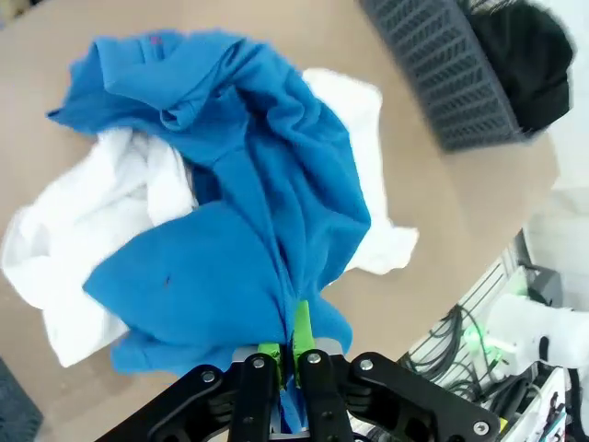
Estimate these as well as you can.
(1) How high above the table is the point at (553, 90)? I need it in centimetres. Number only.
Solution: 15.4
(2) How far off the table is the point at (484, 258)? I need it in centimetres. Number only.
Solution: 0.0
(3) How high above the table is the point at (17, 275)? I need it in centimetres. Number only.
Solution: 5.3
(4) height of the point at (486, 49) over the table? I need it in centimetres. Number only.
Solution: 13.0
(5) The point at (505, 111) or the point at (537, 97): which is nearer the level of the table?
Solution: point at (505, 111)
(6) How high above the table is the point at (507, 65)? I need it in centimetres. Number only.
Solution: 14.0
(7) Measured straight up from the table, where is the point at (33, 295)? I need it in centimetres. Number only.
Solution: 5.4
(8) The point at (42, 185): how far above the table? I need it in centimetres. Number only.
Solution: 0.0
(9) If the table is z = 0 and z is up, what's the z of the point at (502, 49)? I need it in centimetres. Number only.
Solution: 14.2
